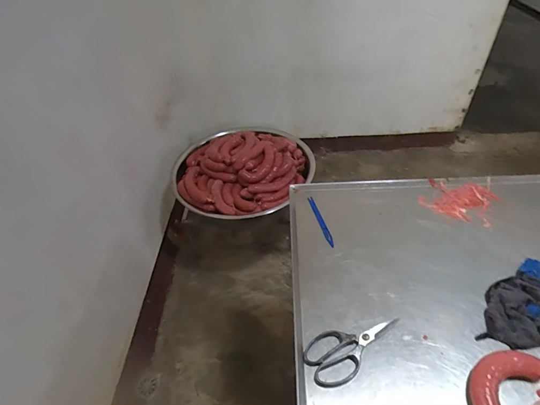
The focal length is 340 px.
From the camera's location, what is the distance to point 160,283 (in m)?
1.536

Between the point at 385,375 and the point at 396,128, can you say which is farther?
the point at 396,128

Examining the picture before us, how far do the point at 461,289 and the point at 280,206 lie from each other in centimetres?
73.2

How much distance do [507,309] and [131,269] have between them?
3.966 ft

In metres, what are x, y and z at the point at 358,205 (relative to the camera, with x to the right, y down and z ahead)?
(0.233, 0.009, 0.898)

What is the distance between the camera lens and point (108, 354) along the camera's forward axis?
1141 millimetres

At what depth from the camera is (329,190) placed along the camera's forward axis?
0.939 m

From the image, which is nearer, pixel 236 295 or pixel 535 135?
pixel 236 295

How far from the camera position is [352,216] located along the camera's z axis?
0.882 m

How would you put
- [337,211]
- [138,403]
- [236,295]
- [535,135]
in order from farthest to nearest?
[535,135] > [236,295] > [138,403] > [337,211]

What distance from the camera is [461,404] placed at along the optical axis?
576 millimetres

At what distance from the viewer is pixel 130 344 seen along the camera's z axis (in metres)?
1.251

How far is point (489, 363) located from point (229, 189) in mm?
1036

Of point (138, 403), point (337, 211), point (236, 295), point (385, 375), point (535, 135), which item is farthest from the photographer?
point (535, 135)

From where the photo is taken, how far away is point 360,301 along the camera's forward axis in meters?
0.737

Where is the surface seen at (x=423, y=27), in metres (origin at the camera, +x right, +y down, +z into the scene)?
(0.930, -1.062, 2.073)

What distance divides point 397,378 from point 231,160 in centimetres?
104.8

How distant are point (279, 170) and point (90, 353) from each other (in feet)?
3.084

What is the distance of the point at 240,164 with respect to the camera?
1441 mm

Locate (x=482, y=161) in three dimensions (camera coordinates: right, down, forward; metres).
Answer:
(1.336, -0.255, 2.148)

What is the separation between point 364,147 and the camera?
7.517 ft

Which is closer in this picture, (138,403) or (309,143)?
(138,403)

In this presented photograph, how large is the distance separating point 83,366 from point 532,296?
1.164 metres
